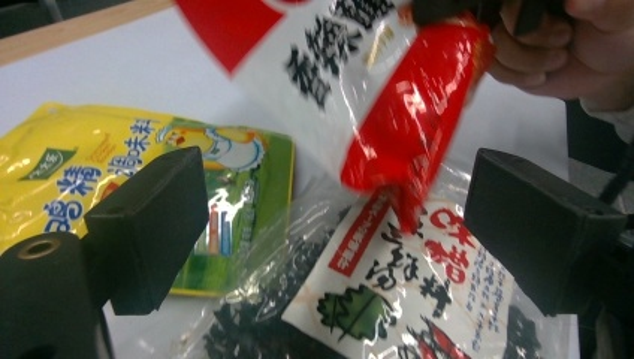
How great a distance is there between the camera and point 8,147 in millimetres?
215

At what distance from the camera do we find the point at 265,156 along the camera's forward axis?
23.5 centimetres

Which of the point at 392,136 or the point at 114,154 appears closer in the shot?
the point at 392,136

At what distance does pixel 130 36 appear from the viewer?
0.365 metres

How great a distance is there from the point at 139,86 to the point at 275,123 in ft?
0.444

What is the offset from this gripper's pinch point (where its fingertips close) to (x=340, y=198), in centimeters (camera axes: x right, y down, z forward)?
(1.0, 1.6, 9.7)

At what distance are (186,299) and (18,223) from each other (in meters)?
0.101

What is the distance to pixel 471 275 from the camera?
0.178m

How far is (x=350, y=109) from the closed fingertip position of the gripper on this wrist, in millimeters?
50

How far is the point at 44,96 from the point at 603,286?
37.1cm

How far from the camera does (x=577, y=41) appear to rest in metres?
0.180

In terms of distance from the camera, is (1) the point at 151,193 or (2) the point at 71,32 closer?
(1) the point at 151,193

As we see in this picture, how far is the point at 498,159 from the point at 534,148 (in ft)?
0.954

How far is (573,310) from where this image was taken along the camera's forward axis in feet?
0.222

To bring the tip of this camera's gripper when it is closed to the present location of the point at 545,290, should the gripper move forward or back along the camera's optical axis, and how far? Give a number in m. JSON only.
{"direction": "back", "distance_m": 0.037}

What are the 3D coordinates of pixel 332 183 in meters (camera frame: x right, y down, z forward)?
(0.010, 0.002, 0.219)

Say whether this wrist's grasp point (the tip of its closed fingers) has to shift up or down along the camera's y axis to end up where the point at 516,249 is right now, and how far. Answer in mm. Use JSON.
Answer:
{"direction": "down", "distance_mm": 21}

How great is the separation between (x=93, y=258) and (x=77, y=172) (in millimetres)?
177

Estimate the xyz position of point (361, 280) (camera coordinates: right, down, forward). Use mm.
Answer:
(22, 50, 163)

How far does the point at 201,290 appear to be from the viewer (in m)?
0.172

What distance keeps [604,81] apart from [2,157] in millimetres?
387

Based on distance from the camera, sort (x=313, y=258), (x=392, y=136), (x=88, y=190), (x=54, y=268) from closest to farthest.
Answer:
(x=54, y=268), (x=392, y=136), (x=313, y=258), (x=88, y=190)

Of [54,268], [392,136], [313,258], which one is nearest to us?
[54,268]

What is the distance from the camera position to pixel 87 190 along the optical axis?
0.196 metres

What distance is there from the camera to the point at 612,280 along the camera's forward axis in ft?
0.202

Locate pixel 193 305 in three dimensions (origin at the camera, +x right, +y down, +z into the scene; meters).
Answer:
(-0.068, 0.069, 0.177)

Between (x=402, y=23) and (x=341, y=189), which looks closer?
(x=402, y=23)
